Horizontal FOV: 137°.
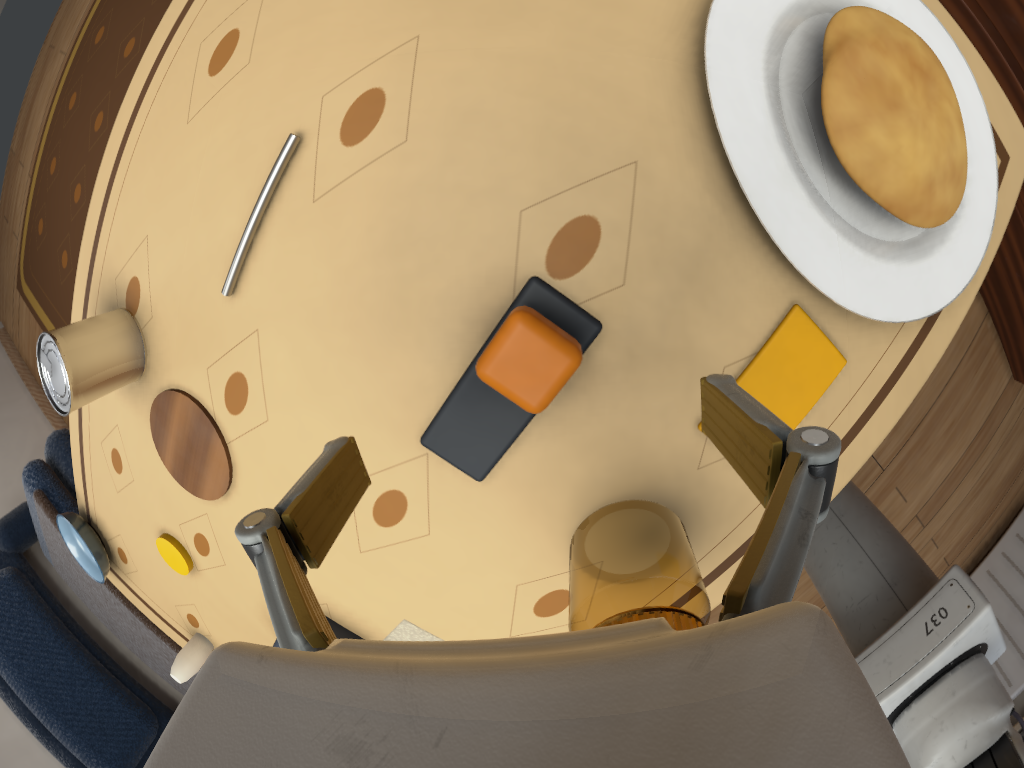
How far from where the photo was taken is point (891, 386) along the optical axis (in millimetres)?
222

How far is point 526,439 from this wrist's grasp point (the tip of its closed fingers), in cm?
9.5

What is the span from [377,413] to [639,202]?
20.6 cm

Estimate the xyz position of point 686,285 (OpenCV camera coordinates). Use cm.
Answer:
(9.8, -5.5, 22.3)

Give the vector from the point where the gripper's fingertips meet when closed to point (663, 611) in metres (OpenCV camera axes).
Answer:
(0.069, 0.092, 0.011)

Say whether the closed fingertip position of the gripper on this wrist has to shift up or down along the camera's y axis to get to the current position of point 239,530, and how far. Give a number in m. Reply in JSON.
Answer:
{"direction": "down", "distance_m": 0.027}

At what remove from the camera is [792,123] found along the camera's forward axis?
6.98 inches

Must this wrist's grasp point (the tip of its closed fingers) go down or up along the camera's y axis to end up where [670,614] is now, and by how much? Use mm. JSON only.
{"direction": "down", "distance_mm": 92}

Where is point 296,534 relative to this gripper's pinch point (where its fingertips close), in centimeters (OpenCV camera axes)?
(-7.7, 2.9, -4.8)

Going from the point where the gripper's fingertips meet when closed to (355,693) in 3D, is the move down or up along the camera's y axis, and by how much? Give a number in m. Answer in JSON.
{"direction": "down", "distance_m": 0.019}

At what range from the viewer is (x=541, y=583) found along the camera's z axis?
1.001 ft

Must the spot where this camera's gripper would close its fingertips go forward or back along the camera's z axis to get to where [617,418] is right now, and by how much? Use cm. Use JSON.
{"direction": "forward", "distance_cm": 8.3}

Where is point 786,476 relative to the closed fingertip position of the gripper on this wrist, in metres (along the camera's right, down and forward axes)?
(0.063, 0.003, -0.081)

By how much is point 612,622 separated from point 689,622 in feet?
0.129

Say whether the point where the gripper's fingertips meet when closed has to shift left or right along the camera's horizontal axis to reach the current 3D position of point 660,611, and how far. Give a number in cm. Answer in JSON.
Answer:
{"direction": "right", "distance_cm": 6.7}

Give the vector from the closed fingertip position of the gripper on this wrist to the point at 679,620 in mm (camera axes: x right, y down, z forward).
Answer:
(76, 95, 5)

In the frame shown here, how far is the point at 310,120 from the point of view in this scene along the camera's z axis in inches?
8.36

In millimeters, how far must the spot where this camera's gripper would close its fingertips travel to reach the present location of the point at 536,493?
119

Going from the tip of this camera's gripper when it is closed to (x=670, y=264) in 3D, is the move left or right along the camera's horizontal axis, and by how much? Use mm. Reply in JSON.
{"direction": "right", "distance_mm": 82}
